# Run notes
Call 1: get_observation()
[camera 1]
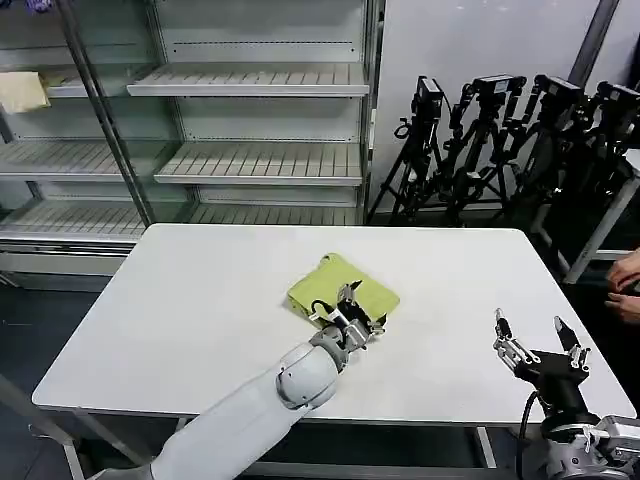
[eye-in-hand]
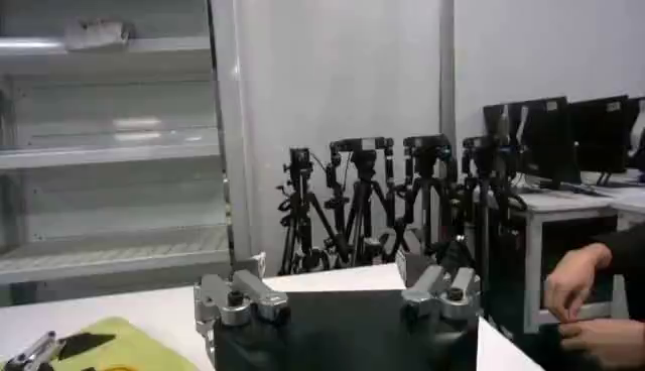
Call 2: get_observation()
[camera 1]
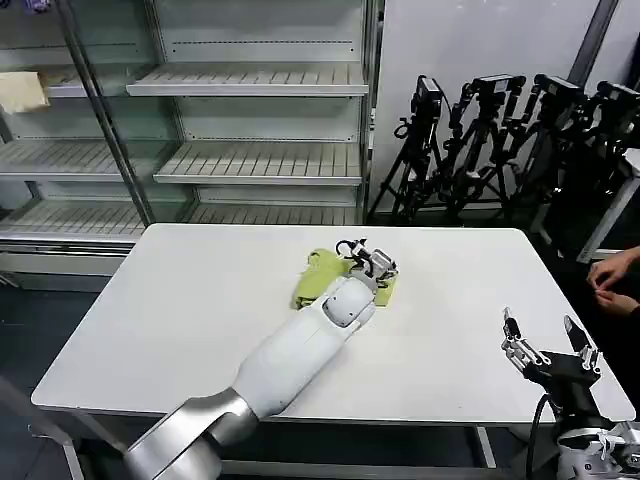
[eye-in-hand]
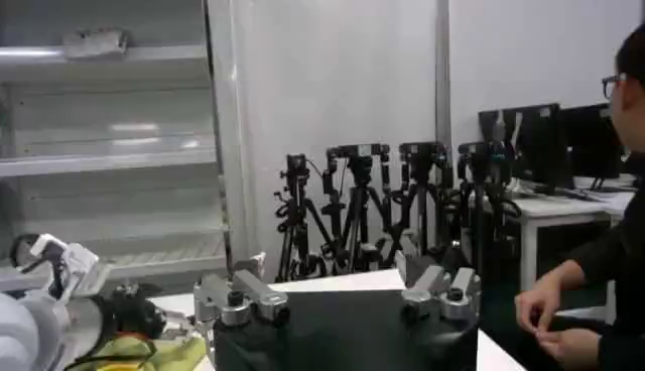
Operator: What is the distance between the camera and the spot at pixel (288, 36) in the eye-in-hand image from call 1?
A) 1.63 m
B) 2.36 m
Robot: A
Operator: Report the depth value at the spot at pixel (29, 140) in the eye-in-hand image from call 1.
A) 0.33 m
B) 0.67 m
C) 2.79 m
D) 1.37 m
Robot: D
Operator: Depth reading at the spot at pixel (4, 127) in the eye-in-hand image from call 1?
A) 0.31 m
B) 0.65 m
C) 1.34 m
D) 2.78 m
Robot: C
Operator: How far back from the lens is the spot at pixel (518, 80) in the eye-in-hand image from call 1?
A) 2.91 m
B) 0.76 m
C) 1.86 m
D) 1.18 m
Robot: C
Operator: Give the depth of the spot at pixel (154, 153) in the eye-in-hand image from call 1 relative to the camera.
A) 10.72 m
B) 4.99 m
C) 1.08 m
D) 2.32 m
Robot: C
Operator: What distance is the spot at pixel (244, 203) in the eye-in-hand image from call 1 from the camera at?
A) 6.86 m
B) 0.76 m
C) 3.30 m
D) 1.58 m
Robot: D
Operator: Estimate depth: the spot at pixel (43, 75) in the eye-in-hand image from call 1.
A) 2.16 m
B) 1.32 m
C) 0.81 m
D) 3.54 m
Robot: B
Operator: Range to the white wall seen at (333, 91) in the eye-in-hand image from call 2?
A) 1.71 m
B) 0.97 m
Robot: A
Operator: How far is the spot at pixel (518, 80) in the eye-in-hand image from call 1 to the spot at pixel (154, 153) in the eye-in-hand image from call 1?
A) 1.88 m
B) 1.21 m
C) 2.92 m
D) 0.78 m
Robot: A
